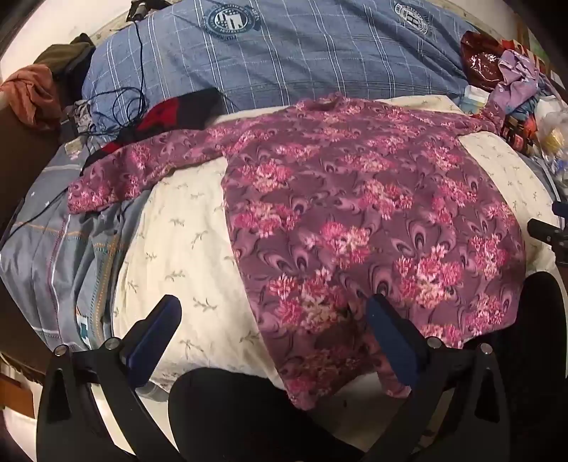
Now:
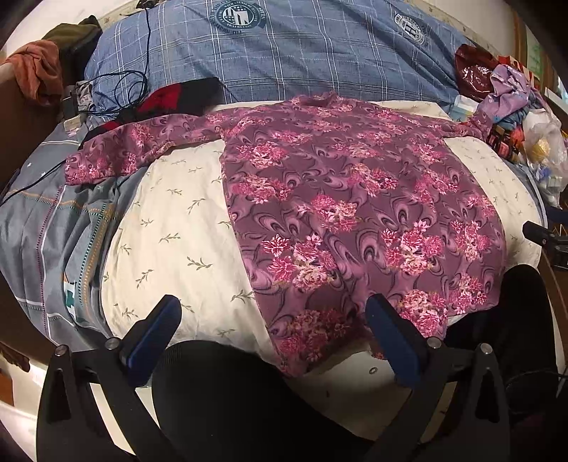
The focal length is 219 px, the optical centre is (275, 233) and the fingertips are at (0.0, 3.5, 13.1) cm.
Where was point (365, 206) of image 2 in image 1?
[379, 234]
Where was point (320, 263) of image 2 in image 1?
[330, 301]
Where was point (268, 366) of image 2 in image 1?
[280, 392]
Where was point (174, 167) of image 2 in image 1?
[176, 193]
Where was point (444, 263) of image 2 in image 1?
[462, 292]
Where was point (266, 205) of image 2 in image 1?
[271, 239]
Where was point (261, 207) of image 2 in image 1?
[266, 242]
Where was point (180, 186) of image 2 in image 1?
[183, 215]
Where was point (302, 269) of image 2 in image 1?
[310, 311]
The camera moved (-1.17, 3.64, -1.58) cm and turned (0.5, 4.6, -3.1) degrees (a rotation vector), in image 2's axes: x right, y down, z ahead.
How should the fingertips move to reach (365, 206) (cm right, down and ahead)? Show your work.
In image 1: (379, 234)
Lens distortion: small
Without the rotation = (379, 234) rotated by (-0.5, -4.6, 3.1) degrees = (358, 241)
Disparity in y = 241 - 206 = 35 px
Pixels from centre = 241 - 233 = 8 px
Depth = (focal length × move down - pixels from centre × move ahead) / disparity = (219 × 3.64 - 8 × (-1.58)) / 35 = (797.16 - (-12.64)) / 35 = 809.8 / 35 = 23.1 cm
Right of the camera ≈ 10.2 cm
Down from the camera ≈ -3.1 cm
From the fingertips = (right, down, depth) - fingertips = (10.2, -3.1, 23.1) - (0.0, 3.5, 13.1) = (10.2, -6.6, 10.0) cm
Is that point where the fingertips would close? no
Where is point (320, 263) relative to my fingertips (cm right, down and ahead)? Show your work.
In image 1: (330, 301)
Lens distortion: too large to triangulate
Estimated depth ≈ 20.0 cm
Right of the camera = (x - centre x) × depth / focal length = (320 - 275) × 20.0 / 219 = 4.1 cm
Down from the camera = (y - centre y) × depth / focal length = (263 - 233) × 20.0 / 219 = 2.7 cm
From the fingertips = (right, down, depth) - fingertips = (4.1, 2.7, 20.0) - (0.0, 3.5, 13.1) = (4.1, -0.8, 6.9) cm
Is that point where the fingertips would close? no
